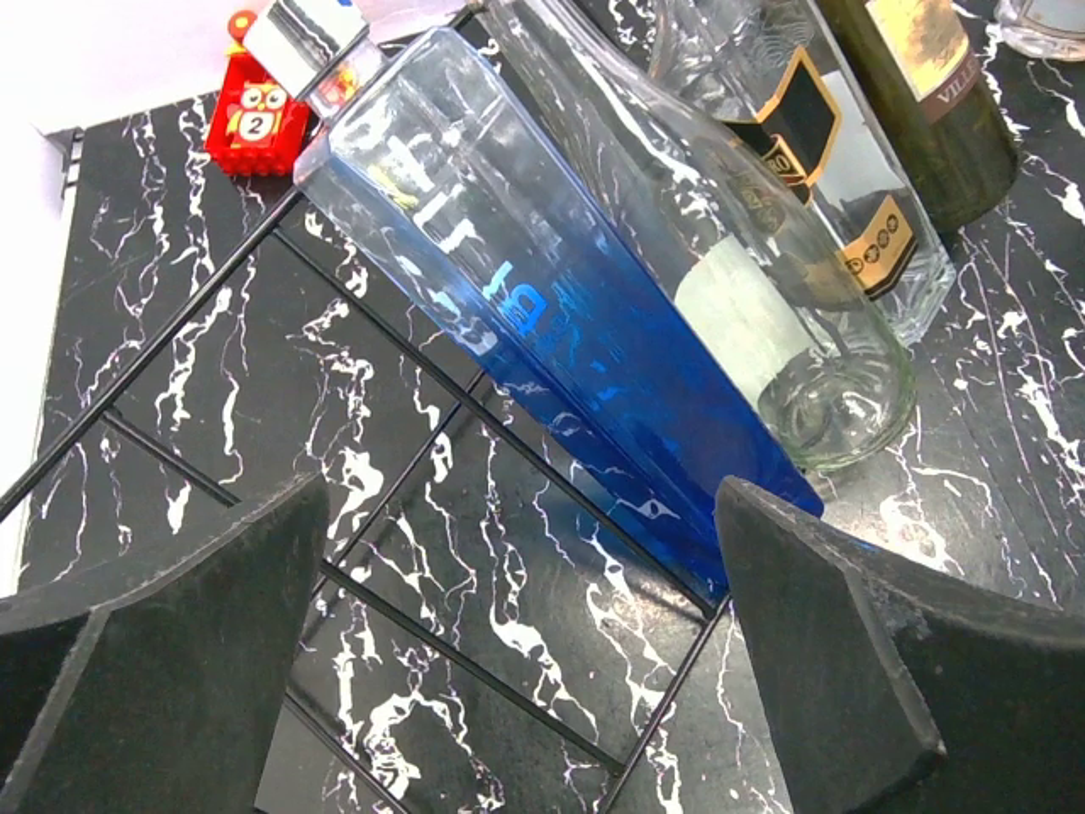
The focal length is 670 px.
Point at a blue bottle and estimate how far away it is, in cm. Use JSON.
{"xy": [431, 168], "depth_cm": 20.5}
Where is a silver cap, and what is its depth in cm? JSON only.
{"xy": [299, 38], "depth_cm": 19.3}
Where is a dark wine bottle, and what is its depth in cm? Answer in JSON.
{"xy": [909, 55], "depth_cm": 33.0}
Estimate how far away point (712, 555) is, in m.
0.308
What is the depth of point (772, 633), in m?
0.117
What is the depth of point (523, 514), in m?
0.390
